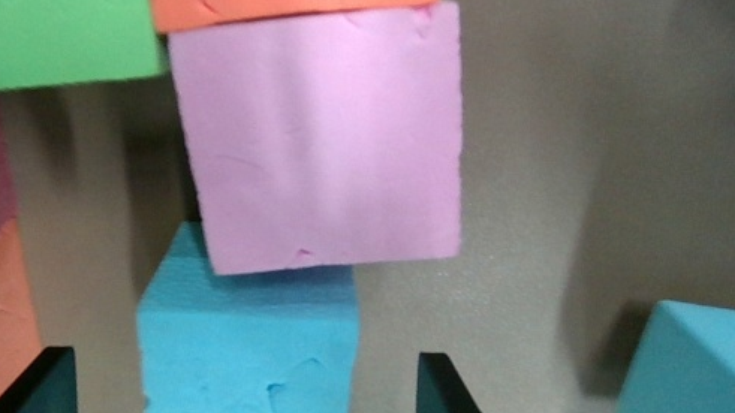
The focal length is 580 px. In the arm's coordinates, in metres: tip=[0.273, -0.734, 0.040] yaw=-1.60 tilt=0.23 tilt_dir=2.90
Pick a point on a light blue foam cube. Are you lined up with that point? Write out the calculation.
Light blue foam cube: at (247, 356)
Where the gripper would land: (248, 381)
Gap right in the picture ≈ 0.002 m
Gap up in the picture ≈ 0.019 m
Picture right, in the arm's axes = (cos(yaw), sin(yaw)) = (cos(-1.60), sin(-1.60)) = (-0.029, -1.000)
Picture up, in the arm's axes = (-sin(yaw), cos(yaw)) = (1.000, -0.029)
Move = gap right × picture right + gap up × picture up = 0.002 × (-0.029, -1.000) + 0.019 × (1.000, -0.029) = (0.019, -0.003) m
New position = tip + move = (0.273, -0.734) + (0.019, -0.003) = (0.292, -0.737) m
Length of the move = √(0.019² + (-0.003)²) = 0.019 m
Lined up (within 0.02 m)? 0.019 < 0.02, so yes
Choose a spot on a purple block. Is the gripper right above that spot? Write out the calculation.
Purple block: at (325, 118)
Where the gripper would land: (248, 381)
Gap right in the picture ≈ 0.022 m
Gap up in the picture ≈ 0.080 m
Picture right, in the arm's axes = (cos(yaw), sin(yaw)) = (cos(-1.60), sin(-1.60)) = (-0.029, -1.000)
Picture up, in the arm's axes = (-sin(yaw), cos(yaw)) = (1.000, -0.029)
Move = gap right × picture right + gap up × picture up = 0.022 × (-0.029, -1.000) + 0.080 × (1.000, -0.029) = (0.079, -0.024) m
New position = tip + move = (0.273, -0.734) + (0.079, -0.024) = (0.352, -0.758) m
Length of the move = √(0.079² + (-0.024)²) = 0.083 m
Lined up (within 0.02 m)? 0.083 ≥ 0.02, so no
